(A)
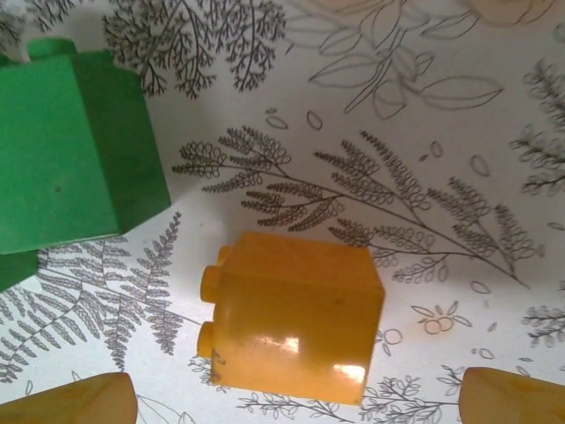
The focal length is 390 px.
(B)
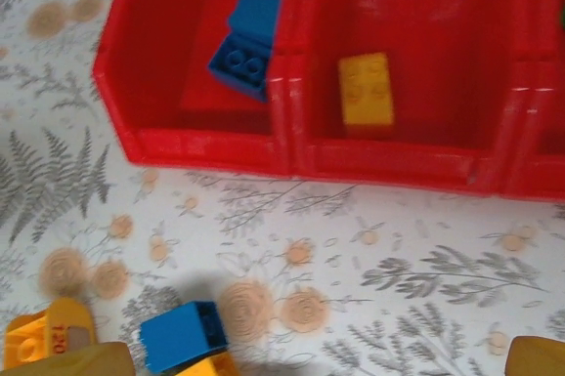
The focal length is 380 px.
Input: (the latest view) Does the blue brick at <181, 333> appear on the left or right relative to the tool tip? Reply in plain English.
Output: From what I can see, left.
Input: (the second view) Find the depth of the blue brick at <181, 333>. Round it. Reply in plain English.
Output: I'd estimate 23cm.
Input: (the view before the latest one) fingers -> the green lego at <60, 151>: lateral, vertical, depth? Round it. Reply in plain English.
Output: 5cm left, 5cm up and 1cm forward, relative to the hand.
